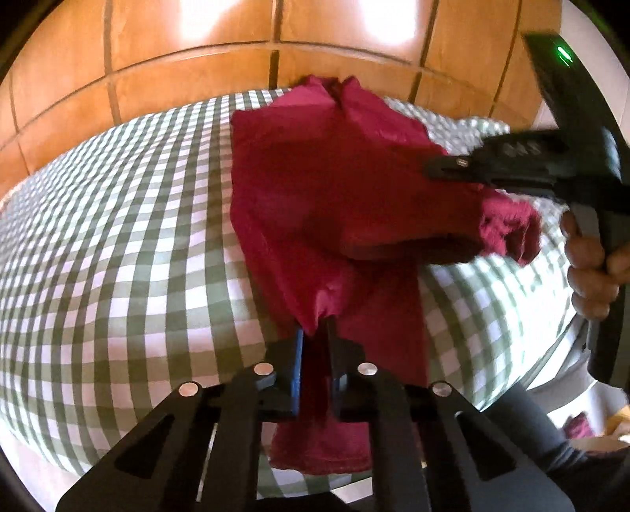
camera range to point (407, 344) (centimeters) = 12
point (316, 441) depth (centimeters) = 9
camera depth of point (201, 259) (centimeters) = 14
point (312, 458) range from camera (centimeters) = 8
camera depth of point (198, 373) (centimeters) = 10
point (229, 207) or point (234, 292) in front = point (234, 292)
